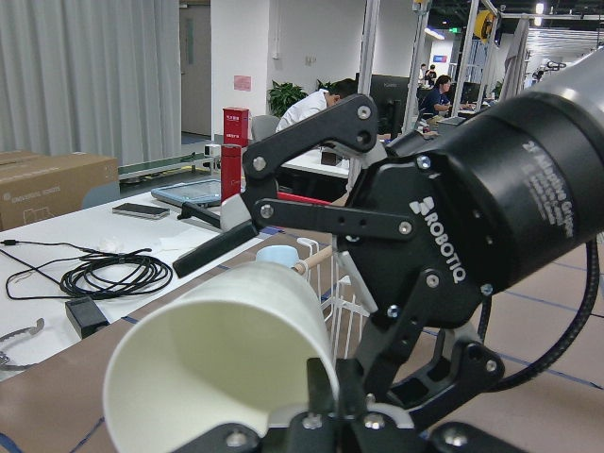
The spot at 469,236 vs the spot at 556,430: is the first one farther from the camera?
no

How far away from the viewer does the spot at 568,109 sit? No need to be exact.
18cm

So how far is the spot at 469,236 from the spot at 95,250? No need to be exact.
109cm

Find the distance between the spot at 95,250 and the camera. No need to be exact.
109cm

Please identify which of the spot at 123,235 and the spot at 328,421 is nearest the camera.
the spot at 328,421

How far off is the spot at 263,194 from whoever took this picture? No need to be exact.
18cm

